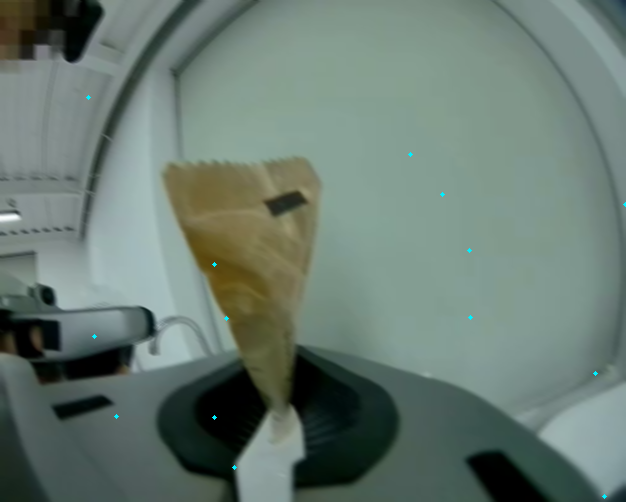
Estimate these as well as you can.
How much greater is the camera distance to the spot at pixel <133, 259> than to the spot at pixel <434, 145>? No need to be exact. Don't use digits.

Thirty-seven centimetres

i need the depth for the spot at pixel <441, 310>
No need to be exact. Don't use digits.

Forty centimetres

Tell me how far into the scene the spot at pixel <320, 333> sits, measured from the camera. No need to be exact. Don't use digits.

Fifty-three centimetres

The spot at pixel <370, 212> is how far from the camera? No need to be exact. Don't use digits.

Forty-six centimetres

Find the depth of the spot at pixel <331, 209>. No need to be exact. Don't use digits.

Forty-nine centimetres

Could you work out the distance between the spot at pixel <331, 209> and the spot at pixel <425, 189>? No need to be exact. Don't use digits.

Twenty-three centimetres

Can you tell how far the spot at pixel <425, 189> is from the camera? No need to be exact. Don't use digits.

Forty centimetres

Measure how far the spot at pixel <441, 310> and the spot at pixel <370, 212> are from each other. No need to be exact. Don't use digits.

Thirty centimetres

